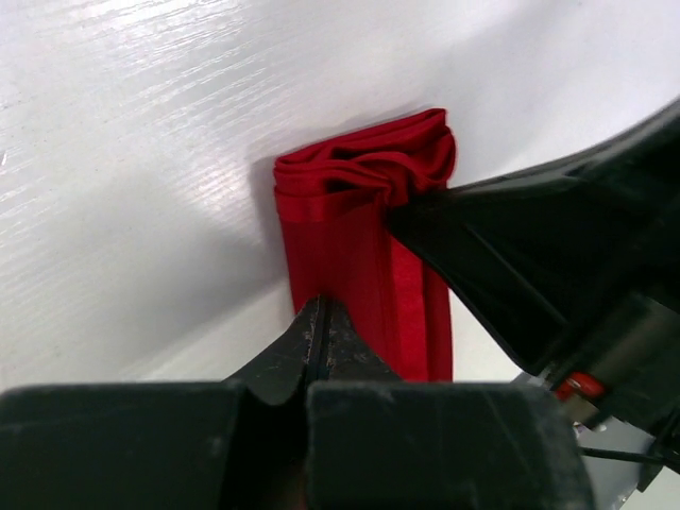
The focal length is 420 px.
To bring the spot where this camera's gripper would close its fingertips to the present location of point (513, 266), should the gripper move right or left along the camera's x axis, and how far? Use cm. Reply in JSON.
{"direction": "right", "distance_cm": 5.9}

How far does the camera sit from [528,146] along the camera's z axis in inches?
8.60

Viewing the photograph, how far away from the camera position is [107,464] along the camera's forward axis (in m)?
0.03

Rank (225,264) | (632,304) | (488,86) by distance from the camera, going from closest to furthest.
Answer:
(632,304)
(225,264)
(488,86)

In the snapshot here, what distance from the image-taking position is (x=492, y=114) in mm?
195

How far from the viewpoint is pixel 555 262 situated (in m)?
0.12

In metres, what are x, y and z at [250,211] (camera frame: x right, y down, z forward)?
(-0.033, -0.017, 0.146)

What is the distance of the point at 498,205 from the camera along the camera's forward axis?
13.0 cm

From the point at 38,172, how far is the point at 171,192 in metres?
0.03

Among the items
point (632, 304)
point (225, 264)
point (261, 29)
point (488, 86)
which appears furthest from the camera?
point (488, 86)

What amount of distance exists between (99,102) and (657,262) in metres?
0.14

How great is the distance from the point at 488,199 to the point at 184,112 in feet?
0.32

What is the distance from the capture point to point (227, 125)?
13.1cm

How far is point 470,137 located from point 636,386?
0.13m

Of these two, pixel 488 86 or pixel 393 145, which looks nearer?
pixel 393 145

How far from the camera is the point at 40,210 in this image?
4.42 inches

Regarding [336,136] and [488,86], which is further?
[488,86]

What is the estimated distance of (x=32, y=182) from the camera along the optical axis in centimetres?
10.9

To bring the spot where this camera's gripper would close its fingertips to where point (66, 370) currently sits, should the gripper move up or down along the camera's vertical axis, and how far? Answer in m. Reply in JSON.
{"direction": "down", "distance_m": 0.019}

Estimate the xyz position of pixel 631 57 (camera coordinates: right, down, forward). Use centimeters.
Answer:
(17.1, -12.0, 24.4)

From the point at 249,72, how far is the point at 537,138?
0.531 ft

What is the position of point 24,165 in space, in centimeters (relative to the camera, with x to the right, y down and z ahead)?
(-8.3, -2.5, 10.7)

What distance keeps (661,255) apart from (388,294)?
0.333 feet

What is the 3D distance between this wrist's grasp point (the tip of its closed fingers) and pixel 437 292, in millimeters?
64

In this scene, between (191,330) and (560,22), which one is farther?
(560,22)

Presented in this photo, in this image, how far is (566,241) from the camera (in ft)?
0.37

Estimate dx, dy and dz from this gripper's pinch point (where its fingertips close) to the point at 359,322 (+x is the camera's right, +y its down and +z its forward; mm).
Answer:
(13, 9, 22)
